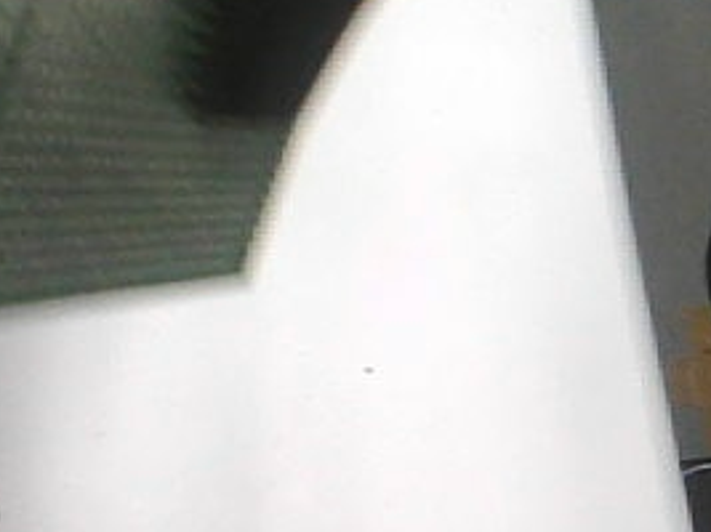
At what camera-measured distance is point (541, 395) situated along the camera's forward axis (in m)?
0.370

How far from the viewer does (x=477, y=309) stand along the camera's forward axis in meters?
0.381

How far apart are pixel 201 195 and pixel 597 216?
0.802ft

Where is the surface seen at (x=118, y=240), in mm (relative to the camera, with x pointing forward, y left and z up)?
(155, 28, 3)

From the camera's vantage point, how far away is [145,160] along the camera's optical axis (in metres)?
0.153

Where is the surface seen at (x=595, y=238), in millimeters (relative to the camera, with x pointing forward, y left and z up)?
(390, -71, 8)

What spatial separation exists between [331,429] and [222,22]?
22.7 cm

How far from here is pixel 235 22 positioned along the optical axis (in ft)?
0.500

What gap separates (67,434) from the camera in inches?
14.43

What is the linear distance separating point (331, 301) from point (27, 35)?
257 mm

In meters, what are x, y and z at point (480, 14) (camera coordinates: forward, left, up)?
(0.423, -0.041, 0.082)

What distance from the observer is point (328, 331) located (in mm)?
379

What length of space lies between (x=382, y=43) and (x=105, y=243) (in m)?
0.277

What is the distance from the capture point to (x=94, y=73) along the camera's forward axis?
0.139m

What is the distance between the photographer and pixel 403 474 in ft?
1.186

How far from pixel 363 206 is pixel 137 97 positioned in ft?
0.819

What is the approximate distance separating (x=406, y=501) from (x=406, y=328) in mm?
51

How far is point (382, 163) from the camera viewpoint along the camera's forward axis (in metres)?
0.401
